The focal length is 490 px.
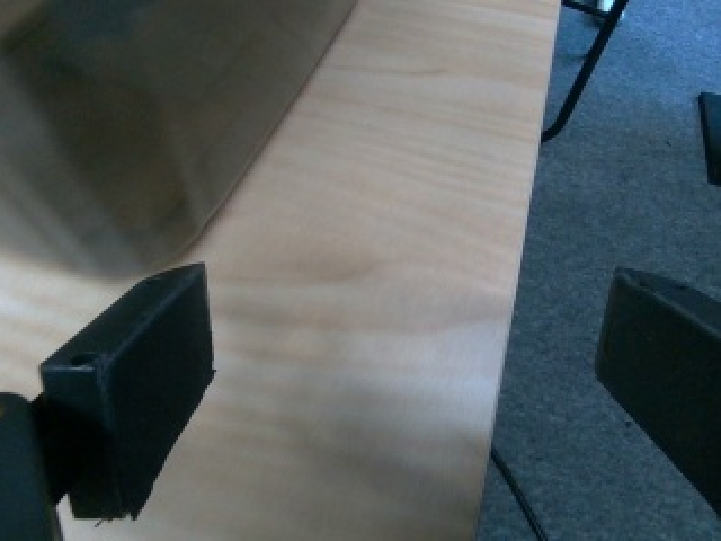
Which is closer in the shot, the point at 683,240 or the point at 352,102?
the point at 352,102

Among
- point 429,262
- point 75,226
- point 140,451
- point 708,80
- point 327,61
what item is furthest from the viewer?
point 708,80

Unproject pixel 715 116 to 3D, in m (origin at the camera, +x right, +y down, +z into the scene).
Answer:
(0.819, -0.357, 1.131)

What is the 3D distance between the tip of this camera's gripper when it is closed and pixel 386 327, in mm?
29

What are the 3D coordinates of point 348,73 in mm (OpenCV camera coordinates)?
(-5, -79, 197)

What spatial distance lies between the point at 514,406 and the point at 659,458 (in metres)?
0.224

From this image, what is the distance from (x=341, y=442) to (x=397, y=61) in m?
0.154

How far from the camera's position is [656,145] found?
1089mm

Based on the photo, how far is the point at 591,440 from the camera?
0.748 m

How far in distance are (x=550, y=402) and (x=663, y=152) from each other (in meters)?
0.669

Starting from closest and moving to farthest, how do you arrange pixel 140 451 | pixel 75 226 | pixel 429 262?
pixel 140 451
pixel 75 226
pixel 429 262

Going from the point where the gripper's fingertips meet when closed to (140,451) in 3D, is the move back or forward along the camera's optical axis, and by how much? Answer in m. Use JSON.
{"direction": "back", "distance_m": 0.046}

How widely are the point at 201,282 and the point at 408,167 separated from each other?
0.105 metres

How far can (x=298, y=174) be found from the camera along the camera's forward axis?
0.549 feet

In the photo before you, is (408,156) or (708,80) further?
(708,80)

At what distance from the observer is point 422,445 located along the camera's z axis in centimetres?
12.3

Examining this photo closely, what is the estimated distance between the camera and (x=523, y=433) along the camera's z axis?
747 millimetres

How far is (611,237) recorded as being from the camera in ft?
3.106

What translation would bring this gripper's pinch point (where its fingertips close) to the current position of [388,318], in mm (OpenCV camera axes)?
(0, 7, 28)

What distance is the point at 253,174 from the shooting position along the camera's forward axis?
6.53 inches

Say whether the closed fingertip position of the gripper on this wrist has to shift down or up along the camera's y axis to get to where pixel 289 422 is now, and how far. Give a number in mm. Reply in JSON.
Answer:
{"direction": "down", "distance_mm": 32}

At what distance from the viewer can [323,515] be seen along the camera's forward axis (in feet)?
0.373

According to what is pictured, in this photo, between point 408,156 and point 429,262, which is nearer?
point 429,262

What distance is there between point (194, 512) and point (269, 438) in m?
0.023

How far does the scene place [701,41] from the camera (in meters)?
1.311

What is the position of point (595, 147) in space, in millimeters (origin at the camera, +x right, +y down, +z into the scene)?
(514, -268, 1071)

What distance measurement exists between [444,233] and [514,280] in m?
0.026
